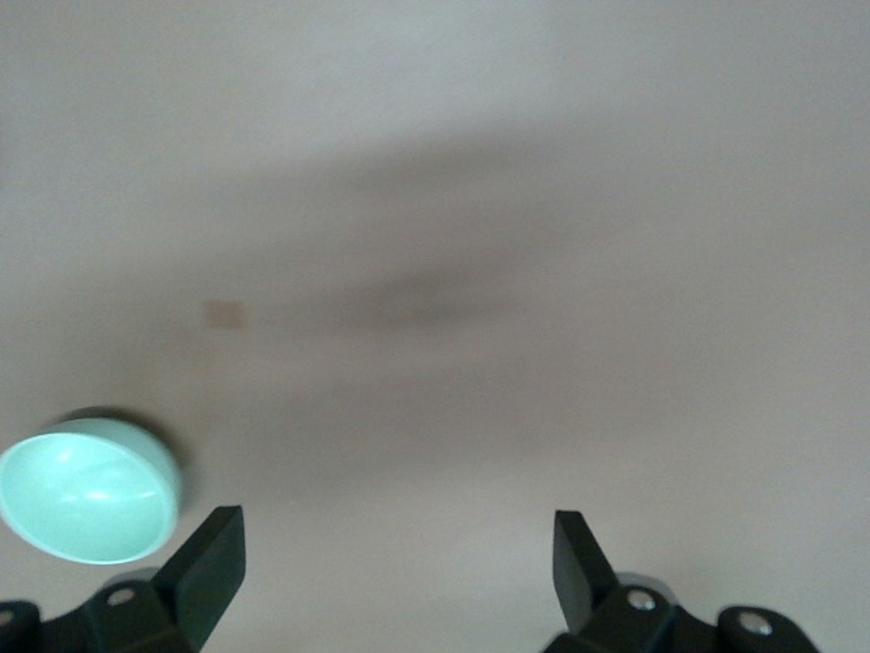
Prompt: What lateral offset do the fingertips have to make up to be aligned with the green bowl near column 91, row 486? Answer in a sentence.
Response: The side-to-side move that centers the gripper on the green bowl is 28.4cm left.

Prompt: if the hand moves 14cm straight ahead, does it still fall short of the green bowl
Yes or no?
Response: yes

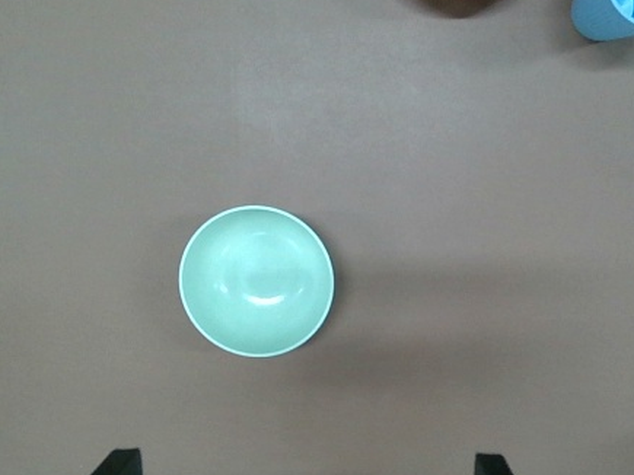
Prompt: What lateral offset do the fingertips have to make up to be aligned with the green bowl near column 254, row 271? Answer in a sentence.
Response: The side-to-side move that centers the gripper on the green bowl is 7.7cm left.

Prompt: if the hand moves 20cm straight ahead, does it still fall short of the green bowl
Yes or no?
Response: yes

